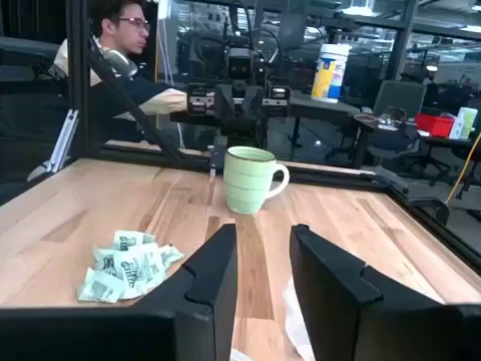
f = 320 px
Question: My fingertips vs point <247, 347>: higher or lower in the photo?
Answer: higher

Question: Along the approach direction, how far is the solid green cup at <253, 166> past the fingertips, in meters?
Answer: 0.412

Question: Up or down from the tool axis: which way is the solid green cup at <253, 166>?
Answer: down

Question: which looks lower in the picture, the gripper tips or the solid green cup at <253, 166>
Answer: the gripper tips

